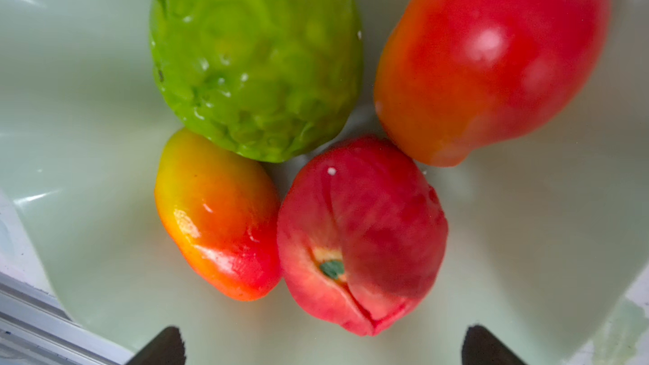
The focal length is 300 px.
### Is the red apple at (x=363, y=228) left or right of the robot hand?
right

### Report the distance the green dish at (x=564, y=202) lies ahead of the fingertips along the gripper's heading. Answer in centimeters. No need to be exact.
3cm

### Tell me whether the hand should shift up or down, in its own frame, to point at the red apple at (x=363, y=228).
up

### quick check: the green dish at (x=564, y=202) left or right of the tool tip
right

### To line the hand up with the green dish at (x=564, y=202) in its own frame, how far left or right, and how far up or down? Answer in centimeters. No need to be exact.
right: 8cm; up: 3cm

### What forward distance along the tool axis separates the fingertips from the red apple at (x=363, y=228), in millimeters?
14mm

